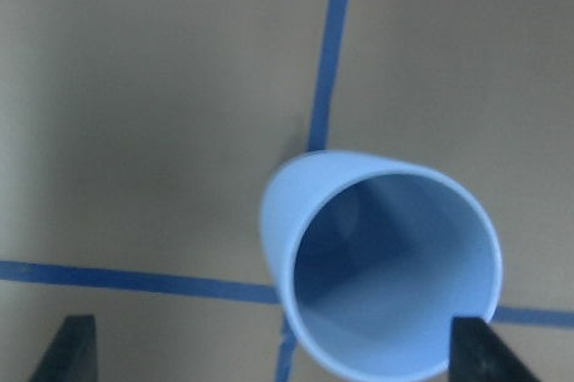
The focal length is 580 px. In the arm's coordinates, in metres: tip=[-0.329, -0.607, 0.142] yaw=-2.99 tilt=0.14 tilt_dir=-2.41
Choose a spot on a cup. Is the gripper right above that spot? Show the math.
Cup: at (384, 250)
Where the gripper would land: (217, 220)
Error right in the picture ≈ 0.078 m
Error up in the picture ≈ -0.012 m
Picture right, in the arm's axes = (cos(yaw), sin(yaw)) = (cos(-2.99), sin(-2.99)) = (-0.989, -0.151)
Picture up, in the arm's axes = (-sin(yaw), cos(yaw)) = (0.151, -0.989)
Move = error right × picture right + error up × picture up = 0.078 × (-0.989, -0.151) + (-0.012) × (0.151, -0.989) = (-0.079, 0.000) m
Target = tip + move = (-0.329, -0.607) + (-0.079, 0.000) = (-0.408, -0.607) m
Distance to move = √((-0.079)² + 0.000²) = 0.079 m
Lined up (within 0.02 m)? 0.079 ≥ 0.02, so no
